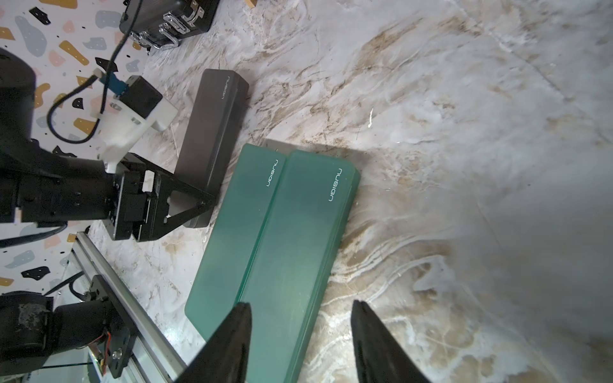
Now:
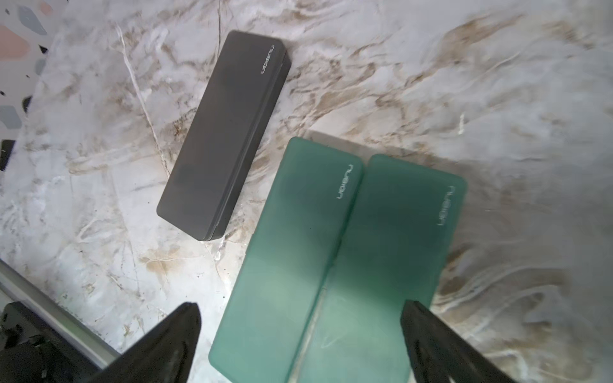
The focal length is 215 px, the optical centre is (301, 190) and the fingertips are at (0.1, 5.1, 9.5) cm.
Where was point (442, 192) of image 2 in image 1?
[334, 174]
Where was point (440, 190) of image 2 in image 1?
[333, 173]
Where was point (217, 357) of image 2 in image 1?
[188, 309]
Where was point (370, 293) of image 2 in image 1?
[281, 259]
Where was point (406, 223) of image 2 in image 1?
[309, 201]
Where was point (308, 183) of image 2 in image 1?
[250, 177]
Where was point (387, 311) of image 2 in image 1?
[291, 272]
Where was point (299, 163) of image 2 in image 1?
[246, 164]
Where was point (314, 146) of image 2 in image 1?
[257, 149]
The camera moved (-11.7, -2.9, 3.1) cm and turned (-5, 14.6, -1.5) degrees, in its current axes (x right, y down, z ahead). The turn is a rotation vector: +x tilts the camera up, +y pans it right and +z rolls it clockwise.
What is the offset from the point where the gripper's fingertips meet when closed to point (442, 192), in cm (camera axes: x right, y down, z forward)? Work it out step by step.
Match in image 1: (334, 174)
Lens distortion: small
Without the rotation = (334, 174) rotated by (5, -14.6, 1.5) degrees = (280, 155)
Parallax in x = 280 − 442 = -162 px
Pixels from centre = 280 − 301 = -21 px
Depth = (focal length × move right − pixels from centre × move ahead) / parallax = (215 × (-11.7) − (-21) × 3.1) / (-162) = (-2515.5 − (-65.1)) / (-162) = -2450.4 / (-162) = 15.1 cm
Right of the camera = (x − centre x) × depth / focal length = (442 − 301) × 15.1 / 215 = 9.9 cm
Down from the camera = (y − centre y) × depth / focal length = (192 − 190) × 15.1 / 215 = 0.1 cm
From the fingertips = (right, down, depth) − fingertips = (9.9, 0.1, 15.1) − (0.1, 5.1, 9.5) = (9.8, -5.0, 5.6) cm
Between the fingers? no
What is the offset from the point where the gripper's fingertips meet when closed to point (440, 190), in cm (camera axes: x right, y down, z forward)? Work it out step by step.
Match in image 1: (333, 173)
Lens distortion: small
Without the rotation = (333, 173) rotated by (5, -14.6, 1.5) degrees = (279, 154)
Parallax in x = 279 − 440 = -161 px
Pixels from centre = 279 − 301 = -22 px
Depth = (focal length × move right − pixels from centre × move ahead) / parallax = (215 × (-11.7) − (-22) × 3.1) / (-161) = (-2515.5 − (-68.2)) / (-161) = -2447.3 / (-161) = 15.2 cm
Right of the camera = (x − centre x) × depth / focal length = (440 − 301) × 15.2 / 215 = 9.8 cm
Down from the camera = (y − centre y) × depth / focal length = (190 − 190) × 15.2 / 215 = 0.0 cm
From the fingertips = (right, down, depth) − fingertips = (9.8, 0.0, 15.2) − (0.1, 5.1, 9.5) = (9.7, -5.1, 5.7) cm
Between the fingers? no
